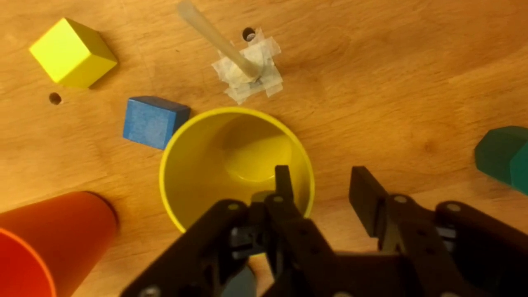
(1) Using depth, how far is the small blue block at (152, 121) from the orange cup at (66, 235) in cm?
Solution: About 9.1 centimeters, straight-line.
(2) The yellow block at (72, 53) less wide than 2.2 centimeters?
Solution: No
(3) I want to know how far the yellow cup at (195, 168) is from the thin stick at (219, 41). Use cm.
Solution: It's about 7.8 centimeters.
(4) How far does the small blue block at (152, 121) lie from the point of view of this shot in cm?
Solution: The depth is 20.3 centimeters.
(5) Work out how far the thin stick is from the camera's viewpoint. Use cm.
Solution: Roughly 15.2 centimeters.
